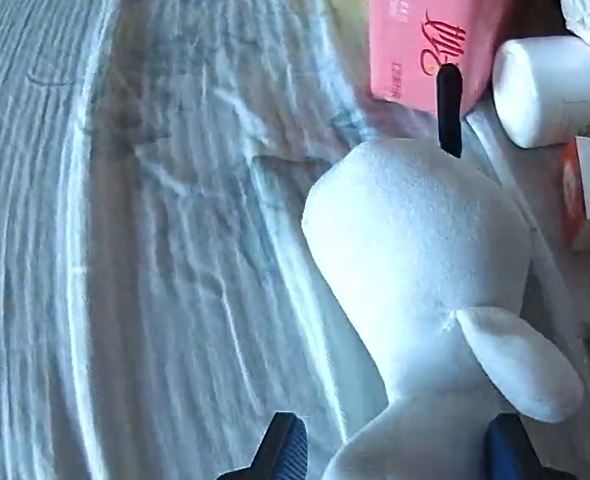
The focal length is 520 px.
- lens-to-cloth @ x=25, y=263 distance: 0.22 metres
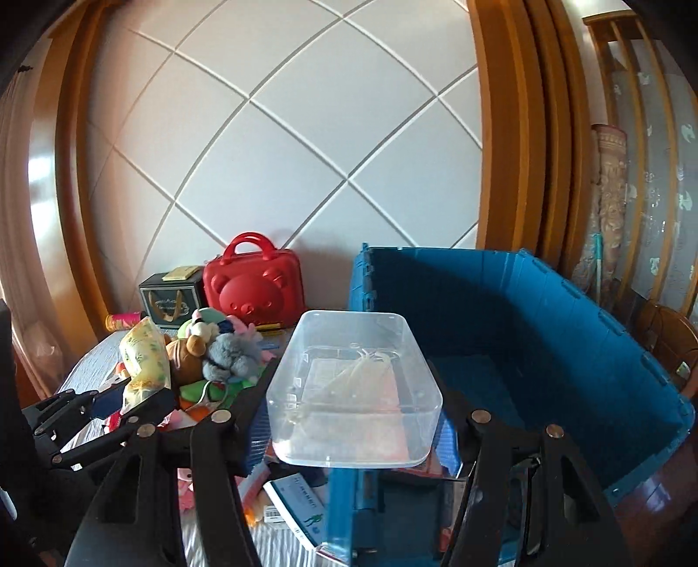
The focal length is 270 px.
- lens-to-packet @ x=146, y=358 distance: 0.14 metres
